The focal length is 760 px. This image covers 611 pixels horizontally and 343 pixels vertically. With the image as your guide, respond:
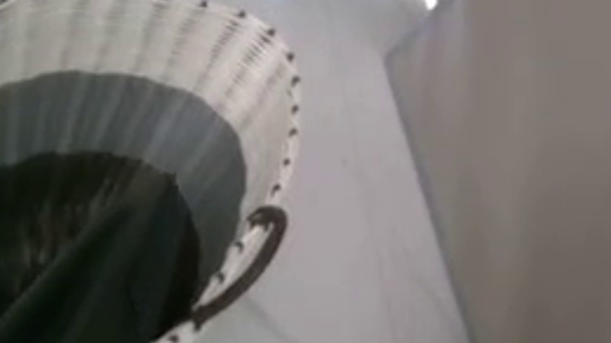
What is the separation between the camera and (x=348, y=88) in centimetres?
146.8

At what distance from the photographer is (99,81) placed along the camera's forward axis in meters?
0.909

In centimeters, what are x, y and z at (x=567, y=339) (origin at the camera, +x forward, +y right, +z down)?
(110.5, 40.0, 25.6)

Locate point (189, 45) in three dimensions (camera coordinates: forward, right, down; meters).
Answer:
(0.884, -0.125, -0.139)

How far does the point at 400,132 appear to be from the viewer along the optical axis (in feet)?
4.827

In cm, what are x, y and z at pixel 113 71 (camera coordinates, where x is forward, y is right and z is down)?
(89.9, -21.0, -11.0)

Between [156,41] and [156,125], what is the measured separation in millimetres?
147

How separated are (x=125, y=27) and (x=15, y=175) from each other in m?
0.259

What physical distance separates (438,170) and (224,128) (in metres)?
0.564

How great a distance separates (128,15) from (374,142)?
2.259 feet

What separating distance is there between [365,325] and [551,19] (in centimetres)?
58.0

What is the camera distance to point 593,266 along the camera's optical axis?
107.8 cm

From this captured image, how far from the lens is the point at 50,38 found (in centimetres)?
81.5

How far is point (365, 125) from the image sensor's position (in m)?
1.442

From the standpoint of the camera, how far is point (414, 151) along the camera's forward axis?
1.455 m

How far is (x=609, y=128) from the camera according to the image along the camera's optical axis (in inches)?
42.46

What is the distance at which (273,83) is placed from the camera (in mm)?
866

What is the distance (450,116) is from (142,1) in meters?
0.719
